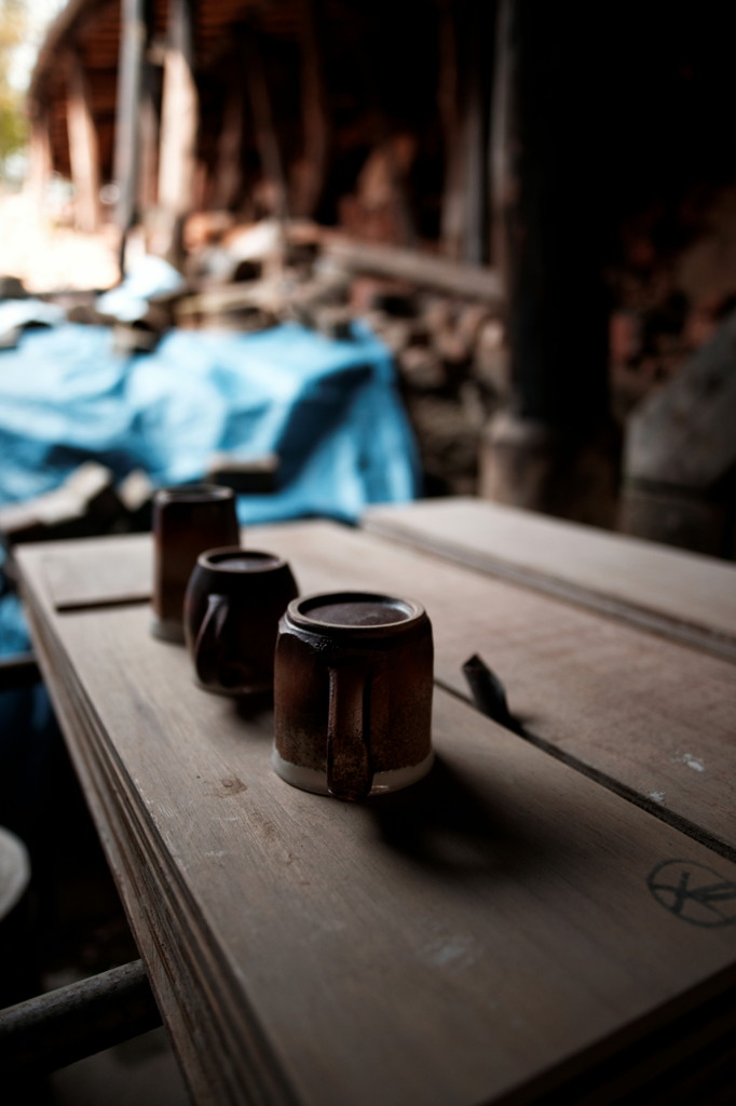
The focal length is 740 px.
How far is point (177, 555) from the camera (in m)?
0.559
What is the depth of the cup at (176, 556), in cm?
59.5
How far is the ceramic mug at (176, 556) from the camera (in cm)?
59.5
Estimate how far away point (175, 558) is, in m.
0.559
